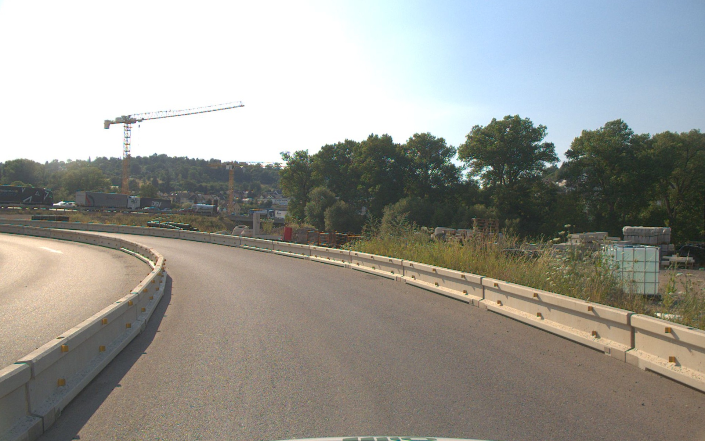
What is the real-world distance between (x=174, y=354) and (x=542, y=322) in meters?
4.88

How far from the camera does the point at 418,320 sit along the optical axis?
8.92 metres

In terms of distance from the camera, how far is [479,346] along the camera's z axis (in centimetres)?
716

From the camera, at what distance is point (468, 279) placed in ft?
36.0

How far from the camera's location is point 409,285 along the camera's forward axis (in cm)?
1335

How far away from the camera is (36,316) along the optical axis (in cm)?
961

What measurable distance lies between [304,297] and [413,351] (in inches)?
200

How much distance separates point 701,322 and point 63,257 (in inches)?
873

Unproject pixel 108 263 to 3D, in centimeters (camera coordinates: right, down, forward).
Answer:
(-839, 150, 1996)

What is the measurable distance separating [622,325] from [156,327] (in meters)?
6.10

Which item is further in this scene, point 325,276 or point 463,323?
point 325,276

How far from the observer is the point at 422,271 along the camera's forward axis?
1315 centimetres

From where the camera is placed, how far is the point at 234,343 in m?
7.46

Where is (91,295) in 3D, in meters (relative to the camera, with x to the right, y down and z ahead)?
(-5.42, 1.53, 12.07)

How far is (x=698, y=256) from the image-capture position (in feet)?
84.2

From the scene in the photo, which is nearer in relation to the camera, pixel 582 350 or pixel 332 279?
pixel 582 350

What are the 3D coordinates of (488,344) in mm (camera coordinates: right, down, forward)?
(1562, 1457, 7109)

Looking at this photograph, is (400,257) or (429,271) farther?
(400,257)

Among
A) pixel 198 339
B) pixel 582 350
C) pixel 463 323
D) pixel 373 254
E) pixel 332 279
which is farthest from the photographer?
pixel 373 254

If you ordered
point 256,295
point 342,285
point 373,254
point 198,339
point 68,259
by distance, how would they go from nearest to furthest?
point 198,339 < point 256,295 < point 342,285 < point 373,254 < point 68,259

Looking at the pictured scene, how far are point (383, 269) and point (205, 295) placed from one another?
5284 millimetres

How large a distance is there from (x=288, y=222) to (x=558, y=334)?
123 ft

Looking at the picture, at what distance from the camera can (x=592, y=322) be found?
23.7ft
